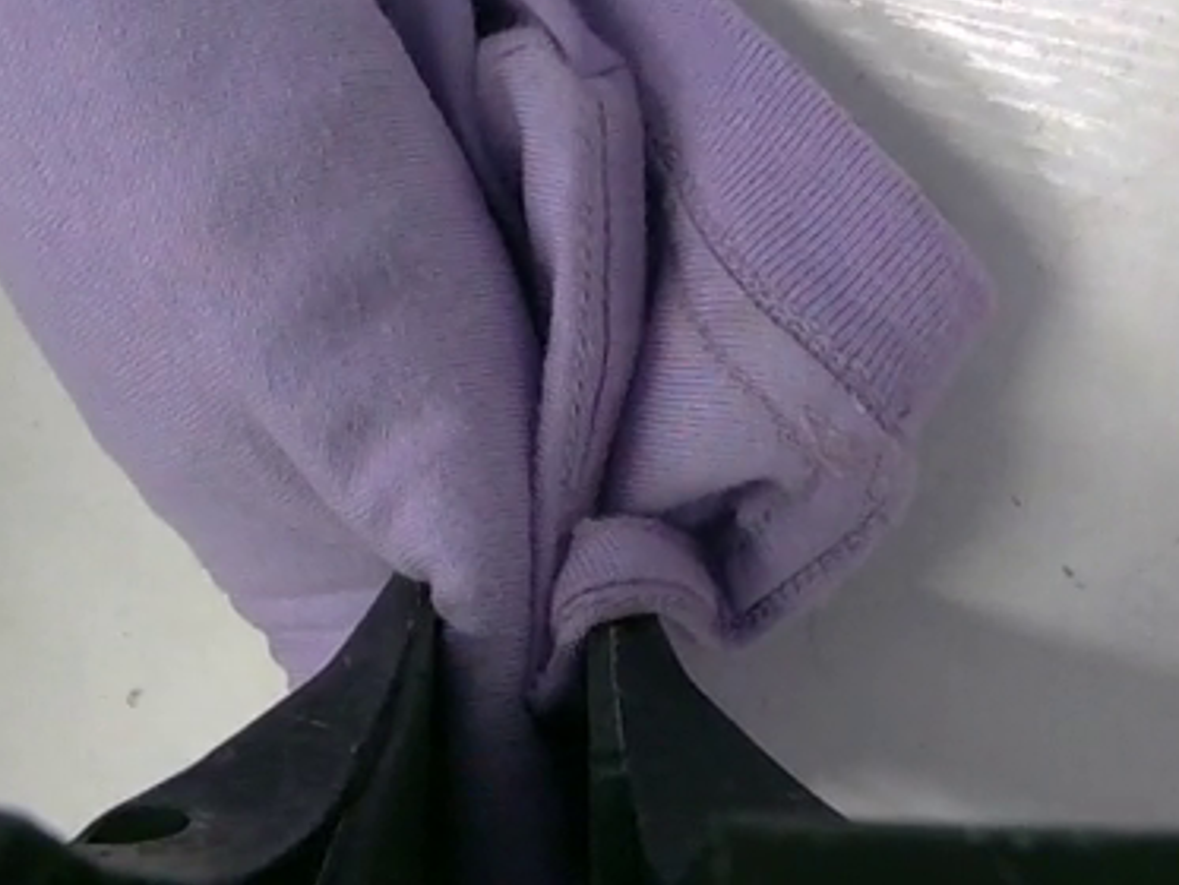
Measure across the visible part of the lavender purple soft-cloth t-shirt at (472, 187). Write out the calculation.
Actual size ≈ 8.6 cm
Endpoints: (79, 403), (756, 32)
Apparent size = √((756 - 79)² + (403 - 32)²) = 772 px
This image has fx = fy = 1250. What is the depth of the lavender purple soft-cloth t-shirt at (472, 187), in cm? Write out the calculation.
Distance = focal length × actual size / apparent size = 1250 × 8.6 / 772 = 13.9 cm
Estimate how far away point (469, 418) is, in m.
0.128
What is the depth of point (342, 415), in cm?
12.8
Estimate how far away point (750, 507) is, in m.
0.132
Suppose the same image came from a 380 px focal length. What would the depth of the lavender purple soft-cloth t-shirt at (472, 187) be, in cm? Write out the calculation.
Distance = focal length × actual size / apparent size = 380 × 8.6 / 772 = 4.2 cm
